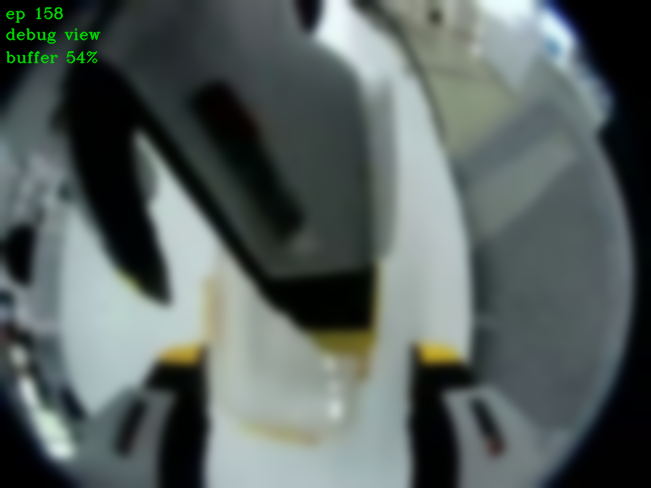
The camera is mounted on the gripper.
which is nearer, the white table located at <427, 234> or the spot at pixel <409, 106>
the white table located at <427, 234>
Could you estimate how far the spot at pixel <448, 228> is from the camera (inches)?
7.6 inches
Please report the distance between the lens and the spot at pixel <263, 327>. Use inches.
7.9 inches
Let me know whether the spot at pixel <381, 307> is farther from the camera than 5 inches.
yep
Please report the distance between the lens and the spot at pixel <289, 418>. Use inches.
6.8 inches
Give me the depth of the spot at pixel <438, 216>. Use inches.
7.7 inches
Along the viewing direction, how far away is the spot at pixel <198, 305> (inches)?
8.6 inches
